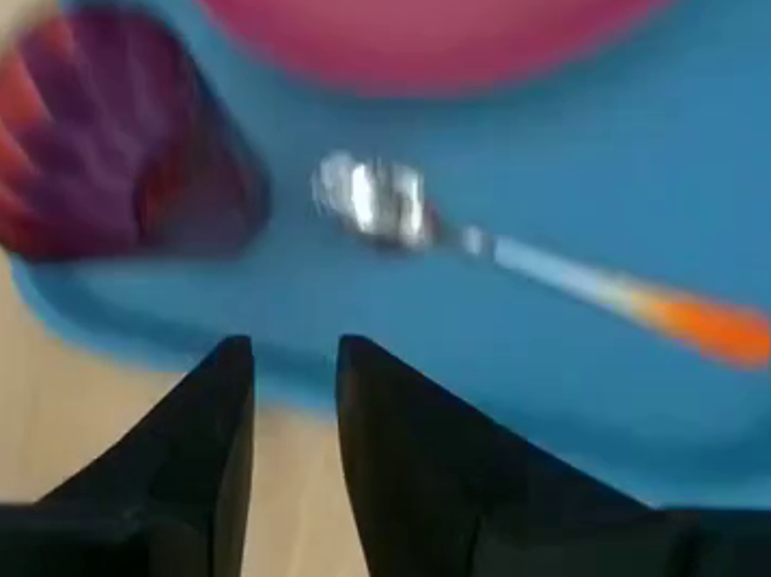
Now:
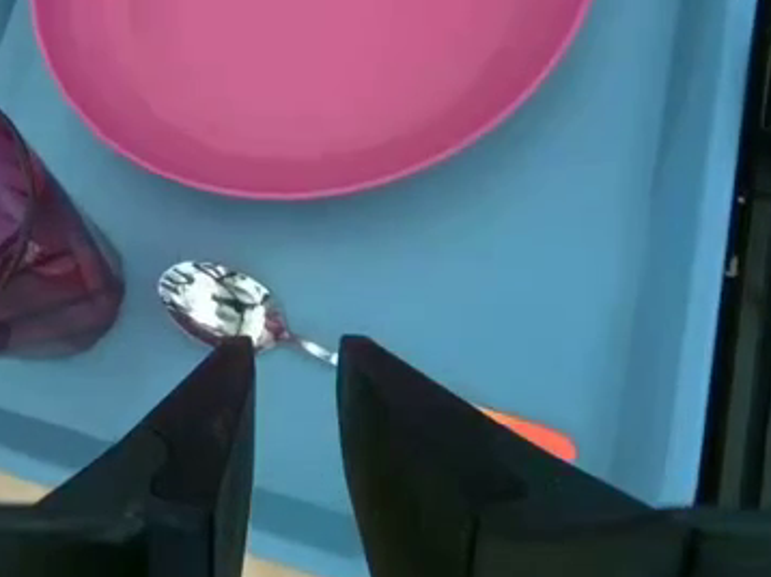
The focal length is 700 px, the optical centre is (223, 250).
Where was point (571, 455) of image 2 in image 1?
[764, 347]
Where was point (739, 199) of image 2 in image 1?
out of view
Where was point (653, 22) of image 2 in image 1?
out of view
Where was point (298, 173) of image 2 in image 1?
[449, 58]
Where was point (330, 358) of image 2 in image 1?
[491, 249]
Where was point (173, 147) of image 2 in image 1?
[312, 43]
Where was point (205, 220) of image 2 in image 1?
[348, 117]
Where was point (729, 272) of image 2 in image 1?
out of view
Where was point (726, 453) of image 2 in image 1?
out of view
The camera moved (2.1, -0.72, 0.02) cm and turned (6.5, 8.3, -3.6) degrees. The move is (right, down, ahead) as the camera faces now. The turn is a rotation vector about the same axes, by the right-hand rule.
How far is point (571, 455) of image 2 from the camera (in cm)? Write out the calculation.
Match in image 1: (764, 347)
Lens distortion: too large to triangulate
Depth by eye ≈ 26.7 cm
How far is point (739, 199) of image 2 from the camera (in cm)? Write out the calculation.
Match in image 1: out of view, so can't triangulate
Depth by eye ≈ 27.1 cm
